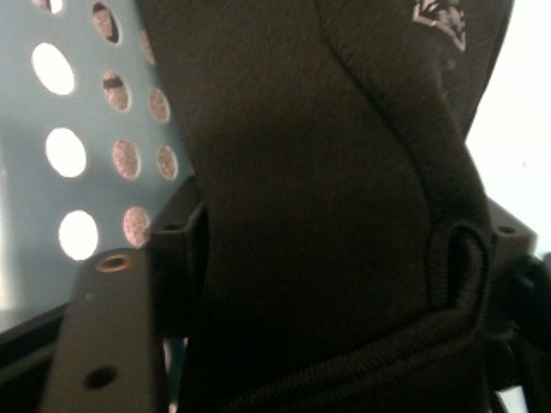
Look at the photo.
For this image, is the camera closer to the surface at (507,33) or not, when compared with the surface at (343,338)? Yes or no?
no
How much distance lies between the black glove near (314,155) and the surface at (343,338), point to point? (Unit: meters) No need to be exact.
0.04
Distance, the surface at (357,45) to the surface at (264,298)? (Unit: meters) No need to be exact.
0.05
